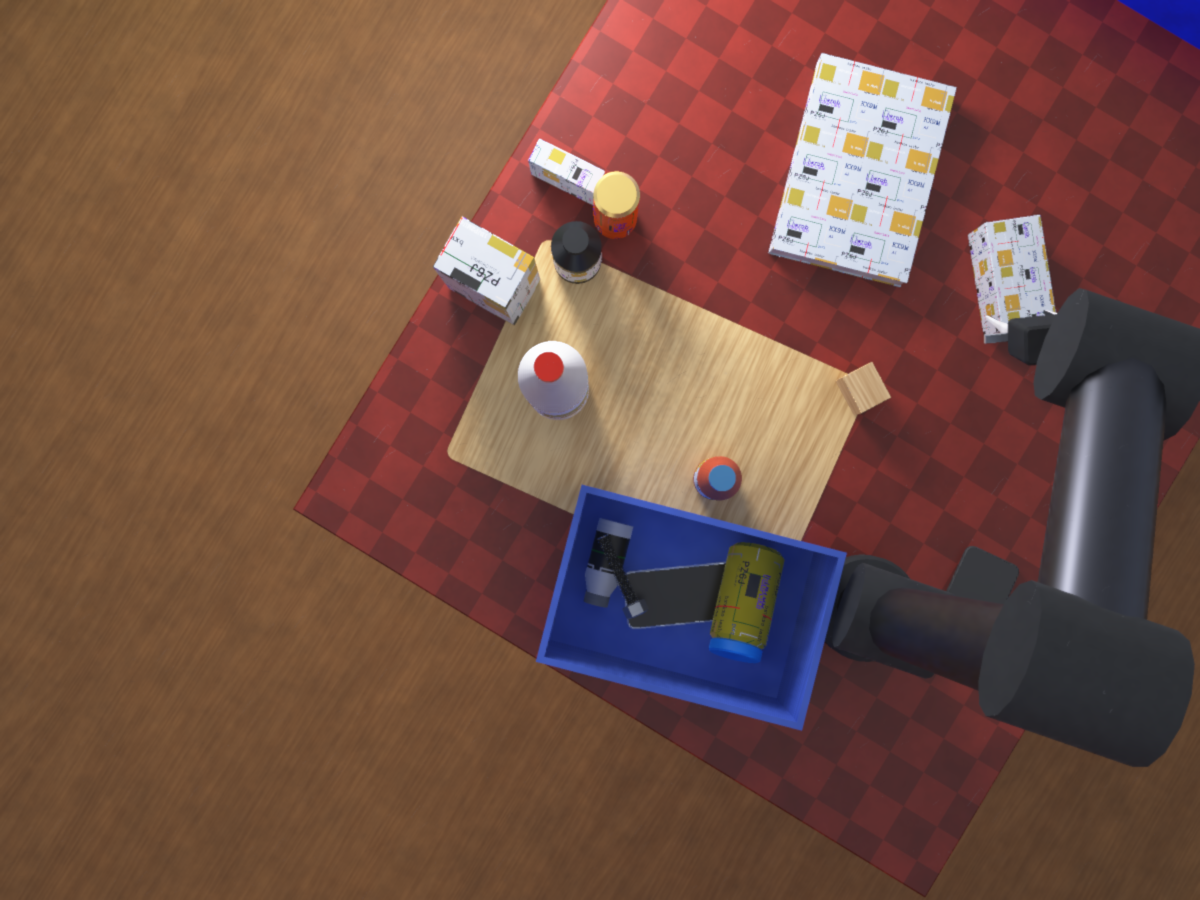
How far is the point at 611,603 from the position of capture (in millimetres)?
1614

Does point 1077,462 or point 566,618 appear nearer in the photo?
point 1077,462

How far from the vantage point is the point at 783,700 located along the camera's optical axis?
156.1 centimetres

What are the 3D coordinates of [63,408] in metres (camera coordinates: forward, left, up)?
(2.457, 0.996, 0.077)

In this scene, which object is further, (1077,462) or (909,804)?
(909,804)

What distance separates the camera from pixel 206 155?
2.47 meters

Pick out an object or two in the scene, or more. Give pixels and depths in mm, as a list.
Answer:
- box (1011, 270): 1556 mm
- jar (746, 602): 1531 mm

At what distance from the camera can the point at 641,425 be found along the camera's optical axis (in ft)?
5.33

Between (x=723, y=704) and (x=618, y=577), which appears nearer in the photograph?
(x=723, y=704)

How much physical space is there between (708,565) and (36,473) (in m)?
1.45

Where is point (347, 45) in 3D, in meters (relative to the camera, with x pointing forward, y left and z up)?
(2.478, 0.473, 0.757)

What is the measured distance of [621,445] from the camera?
5.326 feet

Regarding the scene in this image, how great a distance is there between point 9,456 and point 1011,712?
209.9 cm

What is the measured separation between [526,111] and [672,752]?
1221 mm

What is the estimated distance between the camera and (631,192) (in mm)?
1499

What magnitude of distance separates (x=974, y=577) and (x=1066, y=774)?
3.342 ft

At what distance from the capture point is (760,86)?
1638 millimetres

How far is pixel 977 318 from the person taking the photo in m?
1.63
